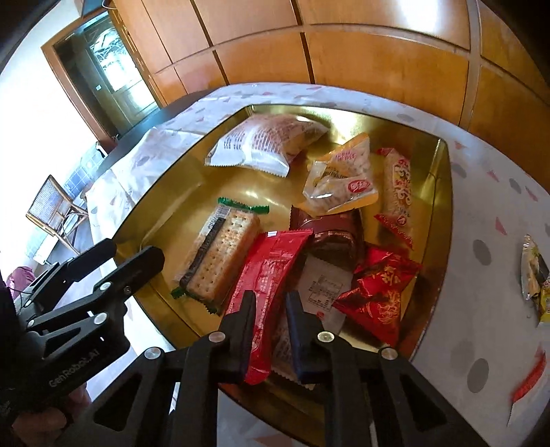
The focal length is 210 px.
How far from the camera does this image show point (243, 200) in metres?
0.232

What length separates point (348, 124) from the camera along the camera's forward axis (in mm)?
212

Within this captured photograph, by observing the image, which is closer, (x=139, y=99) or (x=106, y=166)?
(x=106, y=166)

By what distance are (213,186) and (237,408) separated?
0.244 metres

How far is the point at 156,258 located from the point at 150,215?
0.440ft

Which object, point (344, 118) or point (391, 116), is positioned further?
point (391, 116)

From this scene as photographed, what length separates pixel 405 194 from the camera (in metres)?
0.151

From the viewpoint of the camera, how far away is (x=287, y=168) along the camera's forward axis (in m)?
0.179

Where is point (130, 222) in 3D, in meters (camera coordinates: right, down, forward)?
(-0.159, -0.020, 0.202)

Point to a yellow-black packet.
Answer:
(532,271)

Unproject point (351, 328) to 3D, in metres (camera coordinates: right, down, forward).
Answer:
(0.058, 0.063, 0.133)

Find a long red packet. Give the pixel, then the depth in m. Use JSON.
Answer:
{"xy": [268, 268], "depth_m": 0.148}

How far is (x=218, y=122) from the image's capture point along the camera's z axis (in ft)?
1.238

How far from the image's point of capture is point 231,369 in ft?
0.214

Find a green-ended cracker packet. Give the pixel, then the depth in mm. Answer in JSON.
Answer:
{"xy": [223, 254], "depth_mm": 173}

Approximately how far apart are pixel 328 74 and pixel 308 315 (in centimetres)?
53.1

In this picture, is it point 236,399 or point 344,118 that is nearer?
point 236,399

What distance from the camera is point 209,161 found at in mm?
223

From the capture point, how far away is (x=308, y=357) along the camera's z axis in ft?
0.228

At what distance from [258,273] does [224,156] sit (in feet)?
0.433

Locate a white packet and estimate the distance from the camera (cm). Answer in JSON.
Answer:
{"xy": [264, 141], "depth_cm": 18.3}
